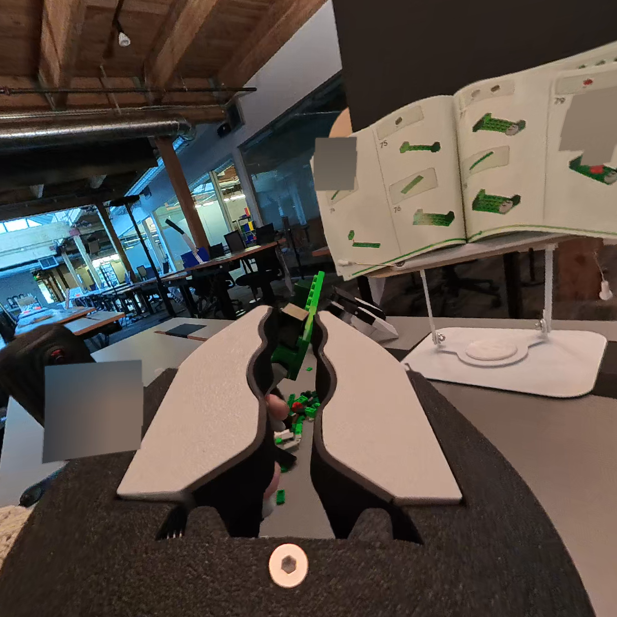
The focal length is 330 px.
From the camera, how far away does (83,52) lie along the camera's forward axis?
3.951 meters

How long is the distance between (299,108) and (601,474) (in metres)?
5.445

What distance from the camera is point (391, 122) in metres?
0.431

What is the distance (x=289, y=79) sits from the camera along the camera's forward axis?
468.9 cm

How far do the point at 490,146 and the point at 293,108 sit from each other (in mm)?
5204

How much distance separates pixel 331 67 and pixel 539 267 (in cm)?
329.5

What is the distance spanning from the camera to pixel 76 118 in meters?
4.099

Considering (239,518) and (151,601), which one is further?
(239,518)

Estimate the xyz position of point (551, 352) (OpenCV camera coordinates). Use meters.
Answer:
(0.312, 0.061, 0.438)

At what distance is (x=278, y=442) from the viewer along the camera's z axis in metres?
0.406

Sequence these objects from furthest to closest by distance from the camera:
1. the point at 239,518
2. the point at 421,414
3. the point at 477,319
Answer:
the point at 477,319 → the point at 239,518 → the point at 421,414

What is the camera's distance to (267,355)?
10.3 centimetres

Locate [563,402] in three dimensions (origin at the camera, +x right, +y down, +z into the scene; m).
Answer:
(0.268, 0.102, 0.354)

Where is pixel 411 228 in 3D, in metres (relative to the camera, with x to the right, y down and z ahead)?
(0.123, -0.094, 0.418)

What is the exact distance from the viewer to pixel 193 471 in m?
0.063

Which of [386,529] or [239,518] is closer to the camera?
[386,529]

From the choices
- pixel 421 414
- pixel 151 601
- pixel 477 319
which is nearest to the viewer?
pixel 151 601

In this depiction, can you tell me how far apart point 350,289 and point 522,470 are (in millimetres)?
3750

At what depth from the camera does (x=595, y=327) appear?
478 mm

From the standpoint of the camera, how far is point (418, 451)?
0.070m

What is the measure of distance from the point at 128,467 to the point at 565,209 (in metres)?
0.430

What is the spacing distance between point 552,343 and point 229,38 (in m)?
5.738

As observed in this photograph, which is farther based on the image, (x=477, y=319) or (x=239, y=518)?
(x=477, y=319)
